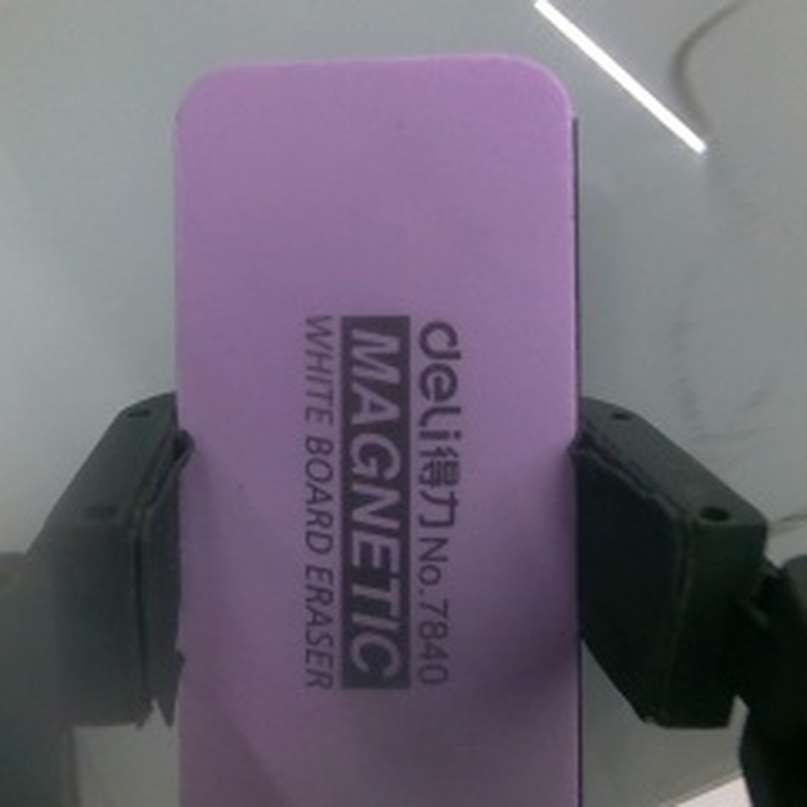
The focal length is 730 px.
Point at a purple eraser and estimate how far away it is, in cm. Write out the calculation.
Location: (378, 307)
Endpoints: (189, 432), (573, 432)
Size in the image = 573 - 189 = 384 px
Real size: about 4.5 cm
Depth = focal length * real size / size in the image = 730 * 4.5 / 384 = 8.6 cm
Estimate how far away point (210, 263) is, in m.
0.088
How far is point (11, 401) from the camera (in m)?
0.175
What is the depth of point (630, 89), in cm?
11.9
